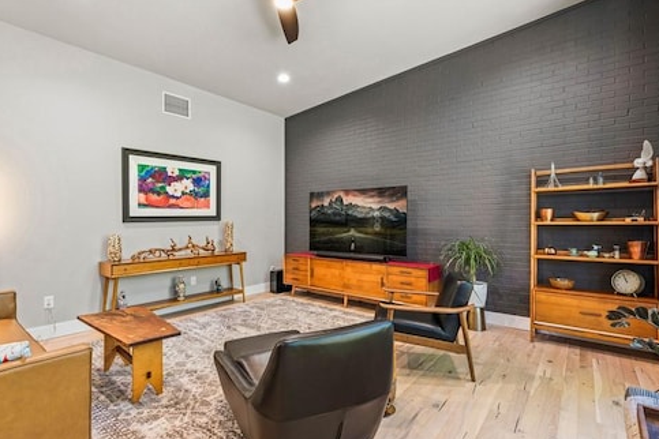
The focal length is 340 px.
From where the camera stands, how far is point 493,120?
4179 millimetres

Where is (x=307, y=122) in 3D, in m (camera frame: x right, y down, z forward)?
(-0.41, -1.74, 6.07)

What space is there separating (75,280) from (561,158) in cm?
553

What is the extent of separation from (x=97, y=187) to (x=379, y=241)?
3.60 meters

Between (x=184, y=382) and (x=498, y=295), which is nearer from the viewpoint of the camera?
(x=184, y=382)

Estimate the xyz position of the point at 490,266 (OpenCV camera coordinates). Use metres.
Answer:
(1.90, 0.56, 4.08)

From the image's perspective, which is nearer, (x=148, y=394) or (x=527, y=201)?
(x=148, y=394)

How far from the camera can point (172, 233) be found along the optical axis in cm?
464

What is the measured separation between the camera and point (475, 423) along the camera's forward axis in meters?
2.13

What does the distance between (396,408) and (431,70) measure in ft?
13.7

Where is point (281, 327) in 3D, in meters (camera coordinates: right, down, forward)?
(-0.57, 1.27, 3.95)

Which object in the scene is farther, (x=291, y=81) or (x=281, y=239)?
(x=281, y=239)

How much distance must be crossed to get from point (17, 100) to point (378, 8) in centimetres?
376

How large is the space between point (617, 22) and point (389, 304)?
11.9 ft

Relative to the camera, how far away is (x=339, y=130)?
565 centimetres

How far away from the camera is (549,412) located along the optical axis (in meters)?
2.26

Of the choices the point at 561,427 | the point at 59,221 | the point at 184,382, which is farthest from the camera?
the point at 59,221

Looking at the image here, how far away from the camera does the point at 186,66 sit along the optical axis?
4.24 metres

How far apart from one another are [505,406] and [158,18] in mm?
4467

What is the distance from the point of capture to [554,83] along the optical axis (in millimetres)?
3806

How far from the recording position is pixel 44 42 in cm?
351

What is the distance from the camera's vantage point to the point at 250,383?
154 cm

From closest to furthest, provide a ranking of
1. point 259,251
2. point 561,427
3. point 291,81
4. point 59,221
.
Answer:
point 561,427 < point 59,221 < point 291,81 < point 259,251
